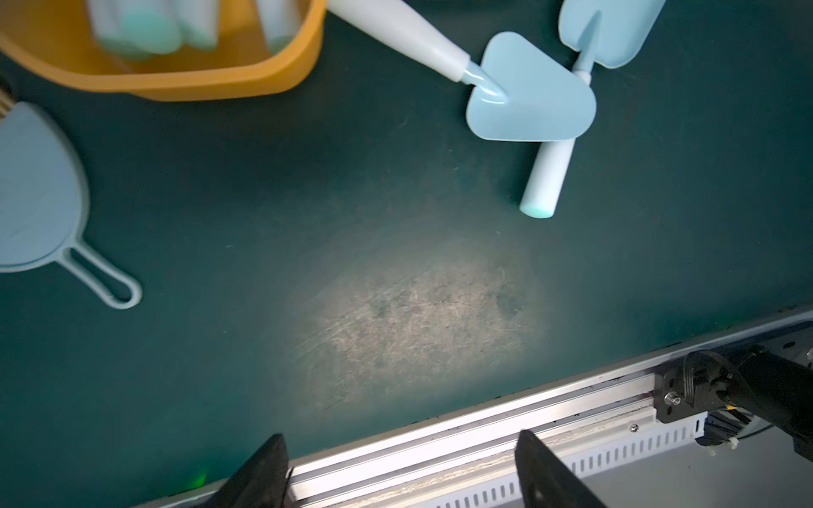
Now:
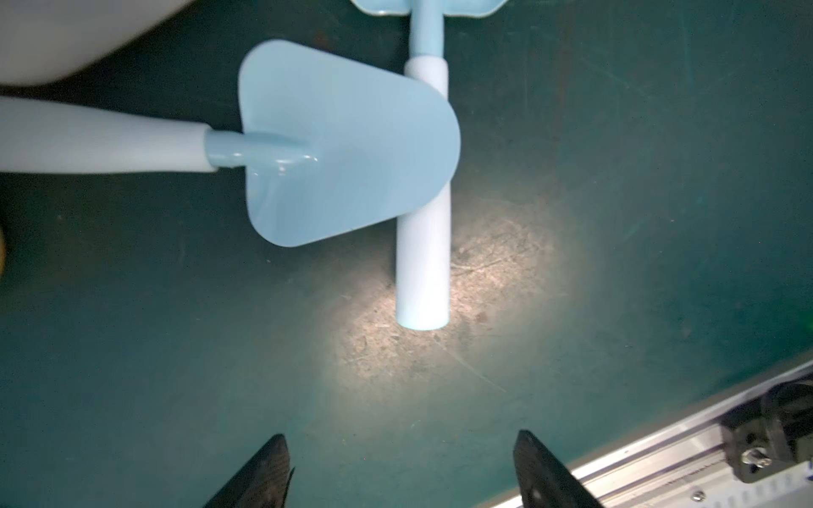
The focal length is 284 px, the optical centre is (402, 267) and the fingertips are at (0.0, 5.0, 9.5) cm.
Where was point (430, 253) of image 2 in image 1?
[556, 169]
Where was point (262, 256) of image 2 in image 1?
[447, 146]
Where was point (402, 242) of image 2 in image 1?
[541, 159]
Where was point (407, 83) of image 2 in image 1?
[574, 79]
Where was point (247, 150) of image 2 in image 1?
[482, 78]
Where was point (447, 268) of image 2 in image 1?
[561, 181]
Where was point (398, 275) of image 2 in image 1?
[531, 179]
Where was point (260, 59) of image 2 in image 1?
[503, 38]
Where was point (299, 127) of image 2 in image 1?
[509, 80]
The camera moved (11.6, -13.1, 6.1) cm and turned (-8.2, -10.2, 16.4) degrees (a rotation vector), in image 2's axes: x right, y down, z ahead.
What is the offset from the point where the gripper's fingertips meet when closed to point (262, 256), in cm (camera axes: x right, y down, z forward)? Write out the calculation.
Same point in image 1: (447, 146)
Lens distortion: small
Corrected for the turn = (447, 146) rotated by (8.2, 10.2, -16.4) degrees = (459, 73)
Parallax in x = 459 - 262 = 197 px
Pixels from centre = 459 - 402 = 57 px
Depth = (focal length * move right - pixels from centre * move ahead) / parallax = (284 * 11.6 - 57 * 6.1) / 197 = (3294.4 - 347.7) / 197 = 2946.7 / 197 = 15.0 cm
Right of the camera = (x - centre x) * depth / focal length = (262 - 402) * 15.0 / 284 = -7.4 cm
Down from the camera = (y - centre y) * depth / focal length = (256 - 267) * 15.0 / 284 = -0.6 cm
Offset = (right, down, depth) - fingertips = (-7.4, -0.6, 15.0) - (0.0, 5.0, 9.5) = (-7.4, -5.6, 5.5) cm
Between the fingers? no
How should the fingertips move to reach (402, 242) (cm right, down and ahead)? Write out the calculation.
Same point in image 1: (541, 159)
Lens distortion: small
Corrected for the turn = (541, 159) rotated by (8.2, 10.2, -16.4) degrees = (574, 44)
Parallax in y = 44 - 242 = -198 px
Pixels from centre = 44 - 267 = -223 px
Depth = (focal length * move down - pixels from centre * move ahead) / parallax = (284 * (-13.1) - (-223) * 6.1) / (-198) = (-3720.4 - (-1360.3)) / (-198) = -2360.1 / (-198) = 11.9 cm
Right of the camera = (x - centre x) * depth / focal length = (402 - 402) * 11.9 / 284 = 0.0 cm
Down from the camera = (y - centre y) * depth / focal length = (242 - 267) * 11.9 / 284 = -1.0 cm
Offset = (right, down, depth) - fingertips = (0.0, -1.0, 11.9) - (0.0, 5.0, 9.5) = (0.0, -6.0, 2.4) cm
Between the fingers? no
